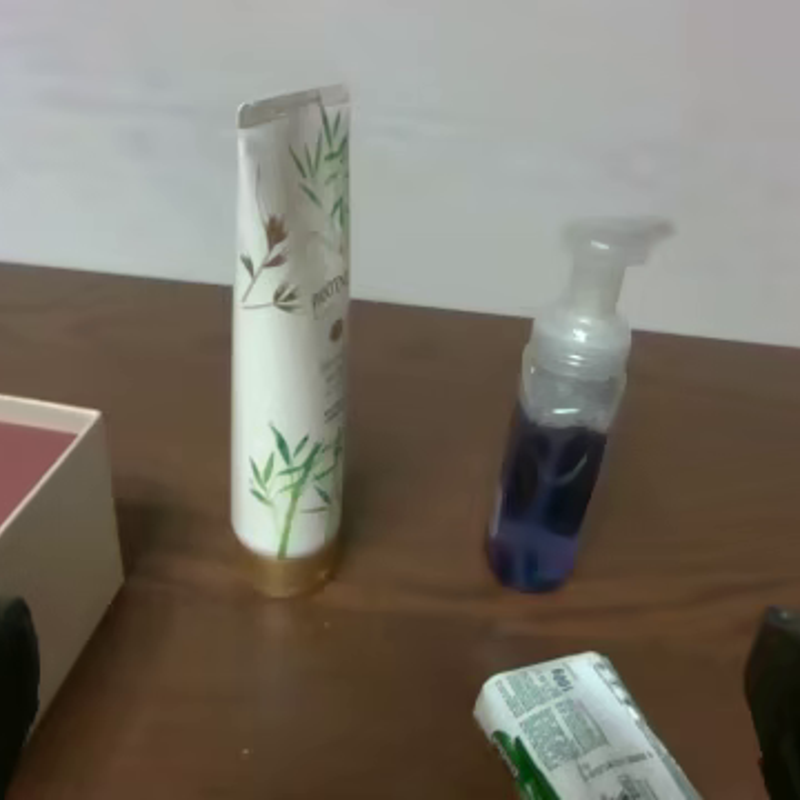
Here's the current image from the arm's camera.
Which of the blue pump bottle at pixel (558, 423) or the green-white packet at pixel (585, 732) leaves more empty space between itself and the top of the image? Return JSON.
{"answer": "the green-white packet"}
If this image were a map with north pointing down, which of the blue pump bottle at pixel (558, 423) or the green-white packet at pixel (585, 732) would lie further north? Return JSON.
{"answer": "the green-white packet"}
